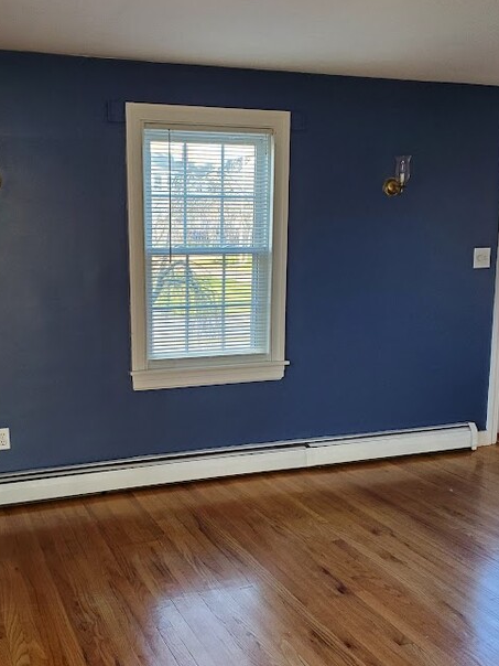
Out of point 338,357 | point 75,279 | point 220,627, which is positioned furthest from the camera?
point 338,357

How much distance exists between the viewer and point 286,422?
13.7 feet

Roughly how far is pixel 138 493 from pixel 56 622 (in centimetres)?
131

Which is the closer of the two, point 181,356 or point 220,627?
point 220,627

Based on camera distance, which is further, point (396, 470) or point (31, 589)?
point (396, 470)

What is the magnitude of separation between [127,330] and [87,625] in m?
1.66

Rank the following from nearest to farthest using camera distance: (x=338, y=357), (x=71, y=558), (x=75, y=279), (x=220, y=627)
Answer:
(x=220, y=627) < (x=71, y=558) < (x=75, y=279) < (x=338, y=357)

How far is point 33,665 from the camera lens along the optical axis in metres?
2.22

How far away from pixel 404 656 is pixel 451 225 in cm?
284

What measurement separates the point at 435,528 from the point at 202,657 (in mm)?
1552

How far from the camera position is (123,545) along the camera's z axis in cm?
314

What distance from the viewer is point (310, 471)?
13.7 ft

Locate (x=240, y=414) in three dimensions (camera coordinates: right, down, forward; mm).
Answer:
(-53, 475, 4058)

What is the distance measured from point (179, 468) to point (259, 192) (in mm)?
1611

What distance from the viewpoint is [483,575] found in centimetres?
295

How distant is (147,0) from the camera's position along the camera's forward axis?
103 inches

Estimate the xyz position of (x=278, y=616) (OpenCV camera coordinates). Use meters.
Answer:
(0.11, 1.06, 2.56)

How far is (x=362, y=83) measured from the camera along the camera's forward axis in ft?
13.4

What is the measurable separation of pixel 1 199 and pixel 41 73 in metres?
0.63

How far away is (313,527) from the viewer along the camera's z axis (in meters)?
3.39

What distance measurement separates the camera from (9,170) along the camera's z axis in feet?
11.1

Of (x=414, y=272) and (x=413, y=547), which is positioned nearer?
(x=413, y=547)

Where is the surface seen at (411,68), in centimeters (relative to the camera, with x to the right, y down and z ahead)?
(86, -141, 386)
